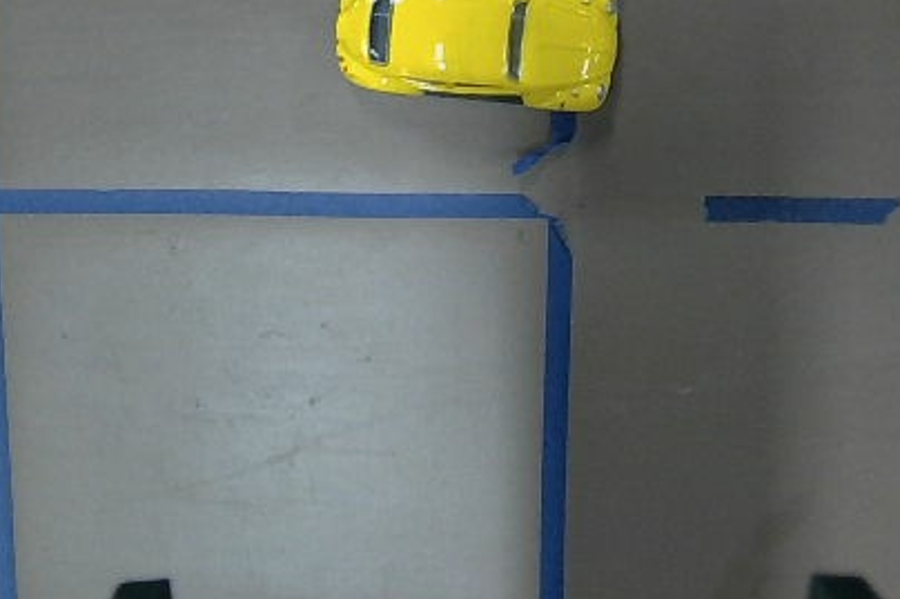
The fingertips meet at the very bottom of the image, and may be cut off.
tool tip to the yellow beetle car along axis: 22.4 centimetres
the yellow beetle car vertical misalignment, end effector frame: Up by 10.1 centimetres
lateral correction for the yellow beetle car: Left
